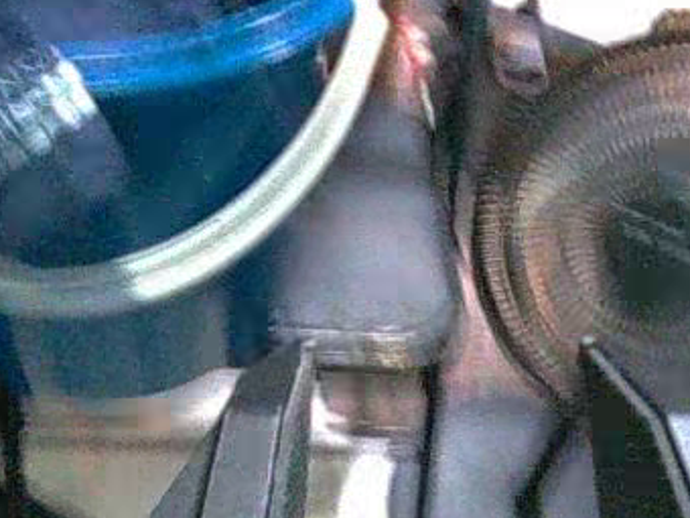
quick q: the spot at <433, 291> under 400 millimetres from the cam?
No

please estimate depth for the spot at <149, 279>
A rough figure will do. Don't use digits.
Four hundred eighteen millimetres

Guess how far the floor fan at <684, 222> is from the lens. A rough figure will do. Don't use digits.
Six hundred twenty millimetres

I want to know how far the spot at <82, 128> is from the camera. A rough figure will do. Don't use digits.
Three hundred eleven millimetres

distance from camera to the spot at <11, 222>? A rough figure will do. Don't use digits.
Three hundred eighteen millimetres

Depth reading at the spot at <577, 287>? A rough figure will do. Don't use digits.
Six hundred sixty-five millimetres

Distance of the spot at <203, 21> from the lens? A rough figure will do. Don't use digits.
Four hundred one millimetres

distance from camera to the spot at <646, 189>? A rough figure will do. Don't use digits.
Six hundred thirty-two millimetres

